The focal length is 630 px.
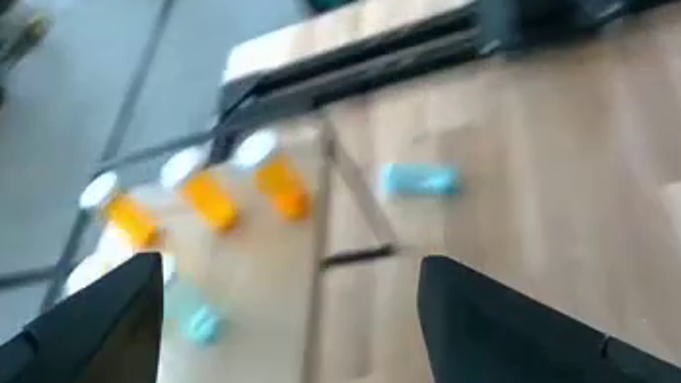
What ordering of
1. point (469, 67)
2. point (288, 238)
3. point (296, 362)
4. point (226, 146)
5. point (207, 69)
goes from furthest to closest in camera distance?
point (207, 69) → point (226, 146) → point (469, 67) → point (288, 238) → point (296, 362)

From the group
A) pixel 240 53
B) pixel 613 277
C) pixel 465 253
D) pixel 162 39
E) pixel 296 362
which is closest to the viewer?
pixel 296 362

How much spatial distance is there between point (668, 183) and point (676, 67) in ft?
0.401

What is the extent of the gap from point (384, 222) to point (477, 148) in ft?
0.355

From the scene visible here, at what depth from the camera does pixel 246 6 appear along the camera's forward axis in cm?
286.3

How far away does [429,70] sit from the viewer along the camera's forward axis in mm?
688

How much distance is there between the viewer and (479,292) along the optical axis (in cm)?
9.4

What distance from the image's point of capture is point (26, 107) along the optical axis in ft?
10.608

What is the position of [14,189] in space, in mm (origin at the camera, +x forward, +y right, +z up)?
(2724, -1503, 7)

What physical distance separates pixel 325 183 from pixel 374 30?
0.397 m

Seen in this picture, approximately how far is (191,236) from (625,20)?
44.8 centimetres

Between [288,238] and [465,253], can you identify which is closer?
[288,238]

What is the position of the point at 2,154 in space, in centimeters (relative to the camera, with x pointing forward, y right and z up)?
(299.9, -172.1, 18.7)

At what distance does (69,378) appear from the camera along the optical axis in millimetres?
61

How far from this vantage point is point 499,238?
1.723 ft

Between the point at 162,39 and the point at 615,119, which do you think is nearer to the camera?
the point at 615,119

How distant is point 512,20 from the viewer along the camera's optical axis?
645 millimetres

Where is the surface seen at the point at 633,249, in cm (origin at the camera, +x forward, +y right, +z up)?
(47.6, 20.2, -4.1)

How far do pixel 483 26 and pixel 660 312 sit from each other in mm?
337

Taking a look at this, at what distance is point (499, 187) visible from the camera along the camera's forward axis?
55.6 centimetres

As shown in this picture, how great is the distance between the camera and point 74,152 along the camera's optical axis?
2.692m

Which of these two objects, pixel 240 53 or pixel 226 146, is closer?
pixel 226 146

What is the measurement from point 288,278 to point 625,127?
32.0cm
